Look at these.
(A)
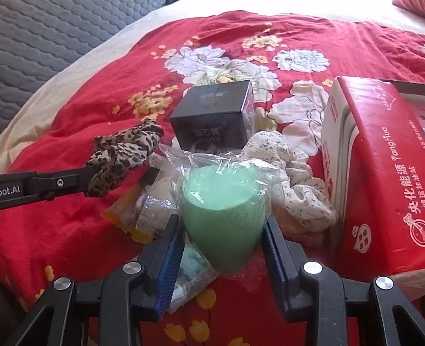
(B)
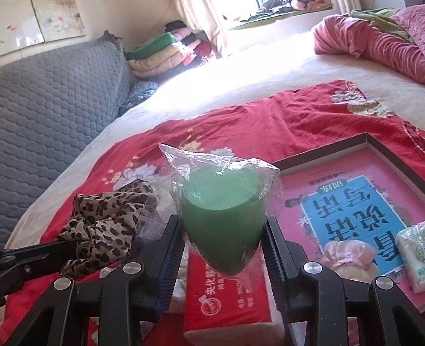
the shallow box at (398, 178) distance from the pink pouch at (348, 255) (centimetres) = 17.9
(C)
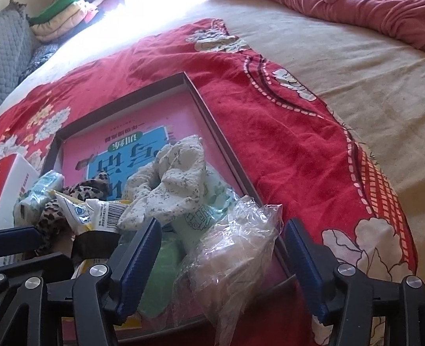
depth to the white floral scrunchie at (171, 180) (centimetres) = 16.7
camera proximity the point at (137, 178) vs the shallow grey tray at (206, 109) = point at (137, 178)
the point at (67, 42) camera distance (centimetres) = 129.3
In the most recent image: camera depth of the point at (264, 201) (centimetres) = 18.5
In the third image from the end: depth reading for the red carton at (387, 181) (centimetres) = 10.9
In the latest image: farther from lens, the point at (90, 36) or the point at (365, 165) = point at (90, 36)
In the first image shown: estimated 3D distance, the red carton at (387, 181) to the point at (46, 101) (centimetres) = 64.1
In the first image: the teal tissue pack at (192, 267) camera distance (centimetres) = 16.1
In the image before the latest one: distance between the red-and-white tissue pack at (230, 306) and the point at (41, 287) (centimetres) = 40.5
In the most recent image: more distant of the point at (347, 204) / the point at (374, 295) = point at (347, 204)
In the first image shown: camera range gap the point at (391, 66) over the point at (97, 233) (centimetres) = 9.7
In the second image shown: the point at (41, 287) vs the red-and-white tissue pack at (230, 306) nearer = red-and-white tissue pack at (230, 306)
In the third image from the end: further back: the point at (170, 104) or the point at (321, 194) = point at (170, 104)
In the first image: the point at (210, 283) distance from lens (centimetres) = 17.4
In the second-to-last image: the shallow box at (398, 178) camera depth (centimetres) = 28.4
